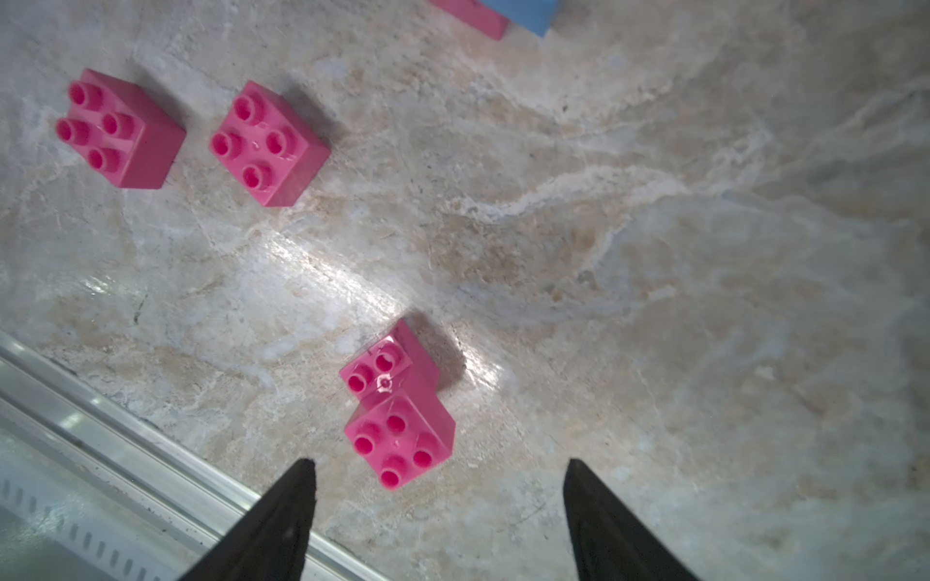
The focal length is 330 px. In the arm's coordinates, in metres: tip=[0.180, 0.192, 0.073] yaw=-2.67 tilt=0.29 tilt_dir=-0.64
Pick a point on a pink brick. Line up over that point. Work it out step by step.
Pink brick: at (399, 438)
Where the gripper would land: (465, 374)
Offset right in the picture ≈ -0.022 m
Offset up in the picture ≈ -0.008 m
Picture right, in the arm's axes = (cos(yaw), sin(yaw)) = (cos(-2.67), sin(-2.67)) = (-0.891, -0.454)
Picture up, in the arm's axes = (-sin(yaw), cos(yaw)) = (0.454, -0.891)
Move = offset right × picture right + offset up × picture up = -0.022 × (-0.891, -0.454) + (-0.008) × (0.454, -0.891) = (0.016, 0.017) m
New position = tip + move = (0.180, 0.192) + (0.016, 0.017) = (0.196, 0.209) m
Length of the move = √(0.016² + 0.017²) = 0.023 m
Lined up before the move (within 0.02 m)? 0.023 ≥ 0.02, so no
